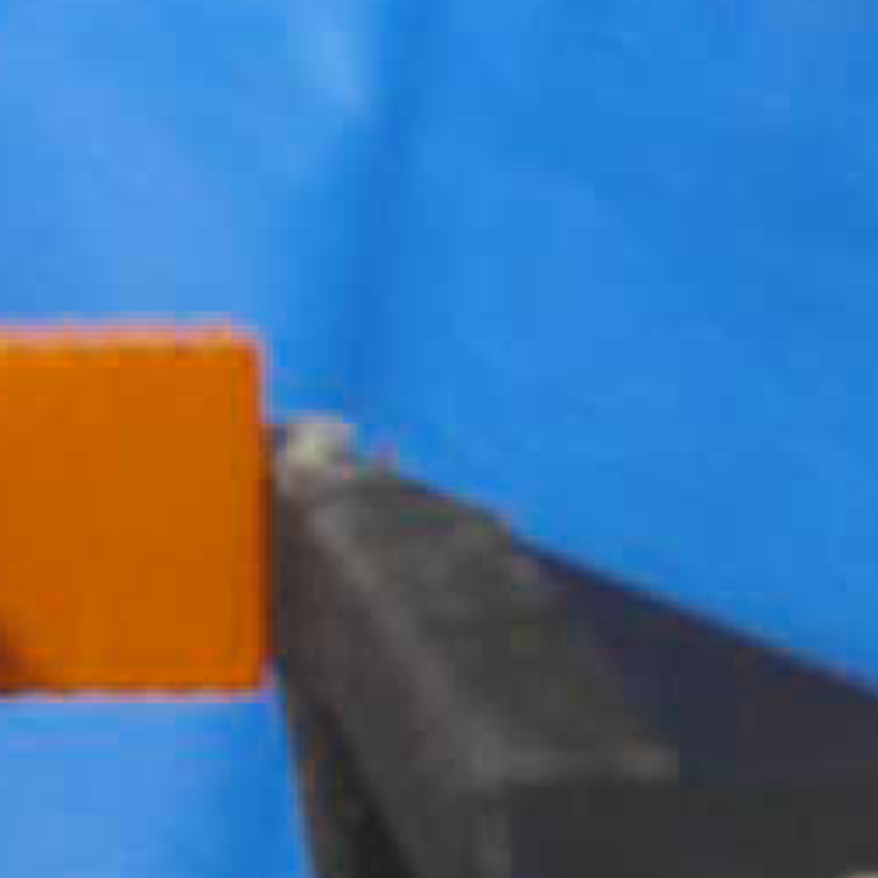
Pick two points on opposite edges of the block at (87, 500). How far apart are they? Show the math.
Physical span ≈ 2.5 cm
Edges: (87, 327), (87, 694)
Span in pixels = 694 - 327 = 367 px
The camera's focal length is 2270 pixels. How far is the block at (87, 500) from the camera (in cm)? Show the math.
Distance = focal length · physical span / span in pixels = 2270 · 2.5 / 367 = 15.5 cm
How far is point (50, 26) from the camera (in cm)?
40.1
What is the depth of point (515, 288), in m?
0.40
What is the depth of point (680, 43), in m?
0.40
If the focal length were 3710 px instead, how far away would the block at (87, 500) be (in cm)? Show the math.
Distance = focal length · physical span / span in pixels = 3710 · 2.5 / 367 = 25.3 cm
